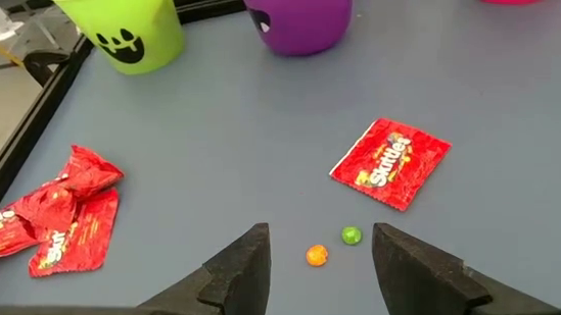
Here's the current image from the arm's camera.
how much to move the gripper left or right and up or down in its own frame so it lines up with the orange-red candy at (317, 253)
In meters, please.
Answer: Right by 0.009 meters, down by 0.077 meters.
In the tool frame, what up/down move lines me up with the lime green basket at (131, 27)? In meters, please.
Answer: Up by 0.104 meters.
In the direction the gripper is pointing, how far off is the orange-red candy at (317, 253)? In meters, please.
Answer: Approx. 0.122 meters.
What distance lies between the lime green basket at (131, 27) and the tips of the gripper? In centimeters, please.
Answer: Approx. 42.3 centimeters.
